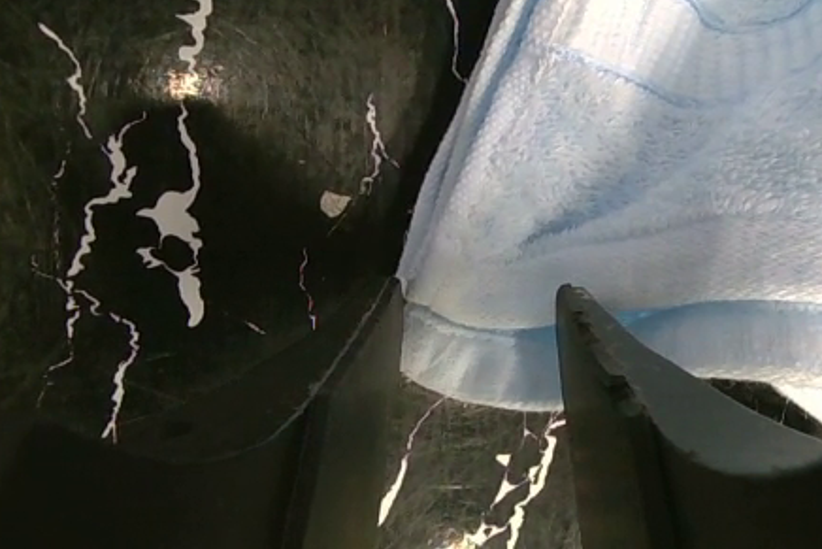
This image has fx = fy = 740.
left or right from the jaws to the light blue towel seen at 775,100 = right
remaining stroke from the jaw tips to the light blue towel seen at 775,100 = 5.1 centimeters
